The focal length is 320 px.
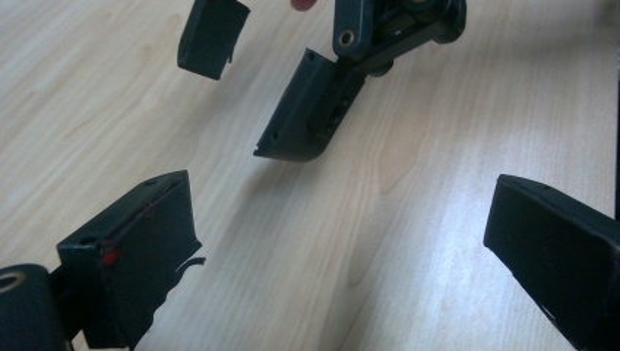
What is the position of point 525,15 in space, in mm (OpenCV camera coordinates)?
(177, -132, 259)

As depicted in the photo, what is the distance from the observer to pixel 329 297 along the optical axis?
170mm

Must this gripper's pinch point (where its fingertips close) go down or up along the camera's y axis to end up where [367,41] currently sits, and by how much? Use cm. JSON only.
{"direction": "up", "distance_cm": 4.7}

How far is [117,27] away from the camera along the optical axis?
28.2 centimetres

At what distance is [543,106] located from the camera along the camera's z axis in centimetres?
21.8

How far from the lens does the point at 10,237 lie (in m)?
0.20

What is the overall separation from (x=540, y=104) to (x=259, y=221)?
207 millimetres

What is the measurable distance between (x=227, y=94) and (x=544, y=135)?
22.2 cm

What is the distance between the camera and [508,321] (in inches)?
6.31

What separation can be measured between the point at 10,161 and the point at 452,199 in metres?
0.30

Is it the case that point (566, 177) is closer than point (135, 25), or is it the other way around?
point (566, 177)

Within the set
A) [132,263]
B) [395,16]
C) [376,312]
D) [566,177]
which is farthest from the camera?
[566,177]

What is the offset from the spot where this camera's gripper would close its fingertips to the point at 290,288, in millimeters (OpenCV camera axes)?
(-20, 54, 60)

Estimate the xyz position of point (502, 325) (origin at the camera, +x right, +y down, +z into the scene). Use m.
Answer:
(0.097, 0.076, 0.159)

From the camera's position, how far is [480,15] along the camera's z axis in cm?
26.2

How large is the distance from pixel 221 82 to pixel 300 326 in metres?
0.18

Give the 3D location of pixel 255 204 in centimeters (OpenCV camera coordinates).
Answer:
(-3.4, 1.7, 19.7)

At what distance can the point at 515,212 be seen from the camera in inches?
3.23

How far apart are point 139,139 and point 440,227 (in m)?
0.21

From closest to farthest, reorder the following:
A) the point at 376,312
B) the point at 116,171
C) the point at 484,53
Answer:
the point at 376,312 → the point at 116,171 → the point at 484,53

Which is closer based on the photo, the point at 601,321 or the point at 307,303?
the point at 601,321

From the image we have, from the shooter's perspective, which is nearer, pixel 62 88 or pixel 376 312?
pixel 376 312

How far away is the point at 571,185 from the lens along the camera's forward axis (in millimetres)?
191

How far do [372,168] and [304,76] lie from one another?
0.376 feet

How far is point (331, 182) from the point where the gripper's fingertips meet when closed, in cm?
8.8

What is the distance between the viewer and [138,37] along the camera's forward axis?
27.4 cm

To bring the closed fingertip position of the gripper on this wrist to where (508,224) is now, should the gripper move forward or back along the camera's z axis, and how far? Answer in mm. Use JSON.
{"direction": "back", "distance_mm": 29}
